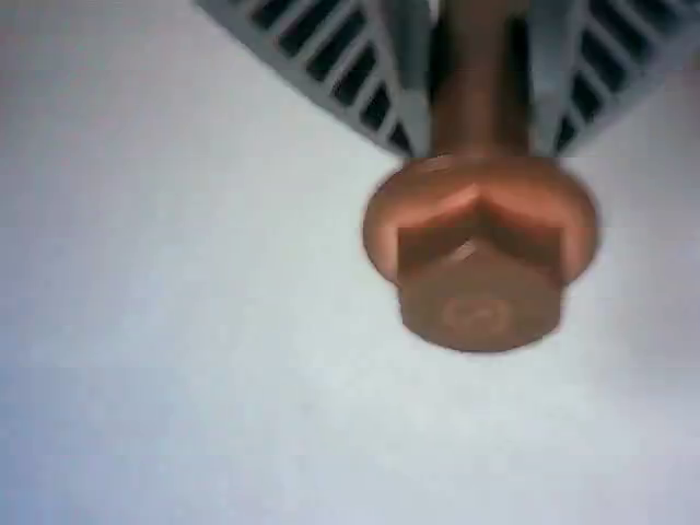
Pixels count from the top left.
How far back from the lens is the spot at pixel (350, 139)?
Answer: ~15.4 centimeters
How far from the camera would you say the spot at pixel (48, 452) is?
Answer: ~18.8 centimeters
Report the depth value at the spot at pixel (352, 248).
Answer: ~17.1 centimeters
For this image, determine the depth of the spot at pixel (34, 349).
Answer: ~16.9 centimeters
